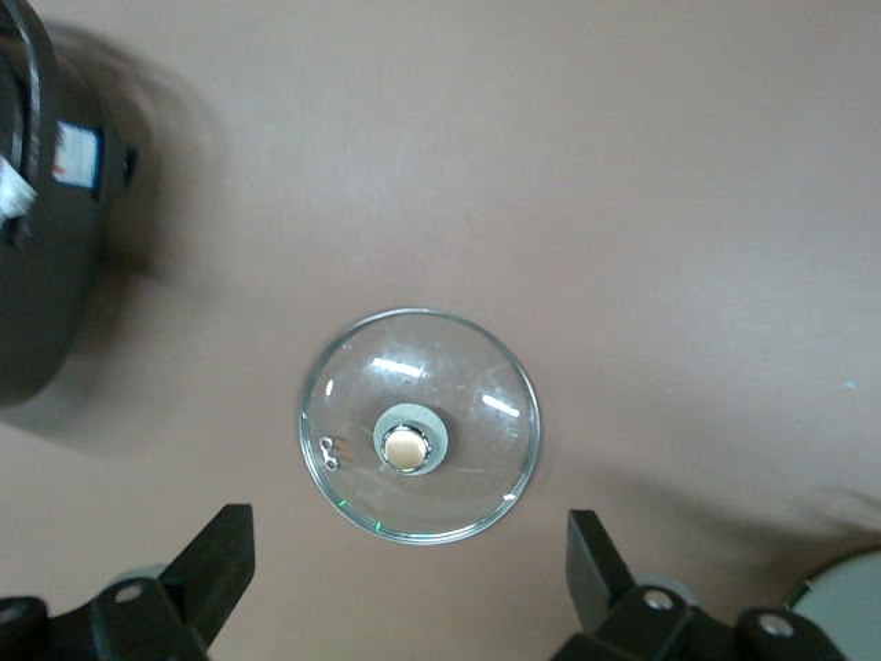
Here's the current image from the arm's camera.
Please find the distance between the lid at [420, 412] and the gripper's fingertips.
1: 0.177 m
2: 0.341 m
2
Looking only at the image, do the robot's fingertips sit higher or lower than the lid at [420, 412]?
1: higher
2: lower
2
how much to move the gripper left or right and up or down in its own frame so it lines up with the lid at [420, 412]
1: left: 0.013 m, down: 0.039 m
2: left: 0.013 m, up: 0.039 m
1
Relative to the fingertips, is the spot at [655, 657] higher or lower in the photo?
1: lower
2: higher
1
